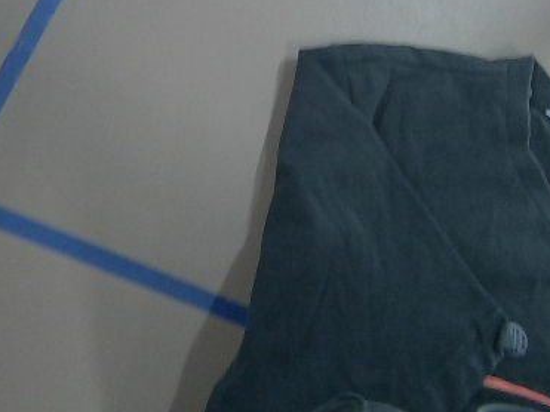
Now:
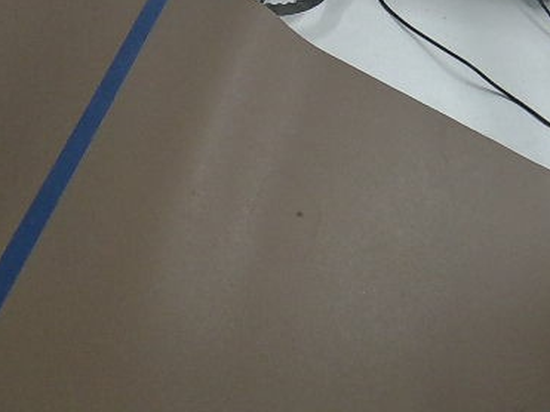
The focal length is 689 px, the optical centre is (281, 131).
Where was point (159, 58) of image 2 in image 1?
out of view
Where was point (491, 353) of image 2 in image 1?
out of view
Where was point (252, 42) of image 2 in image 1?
out of view
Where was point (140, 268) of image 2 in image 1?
out of view
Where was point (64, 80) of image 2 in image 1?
out of view
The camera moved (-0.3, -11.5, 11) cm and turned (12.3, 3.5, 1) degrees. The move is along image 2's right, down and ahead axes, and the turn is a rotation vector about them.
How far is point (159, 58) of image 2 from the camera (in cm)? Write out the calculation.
Match in image 1: out of view, so can't triangulate
Estimated depth ≈ 38.4 cm
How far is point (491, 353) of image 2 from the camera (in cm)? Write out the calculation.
Match in image 1: out of view, so can't triangulate
Estimated depth ≈ 38.1 cm
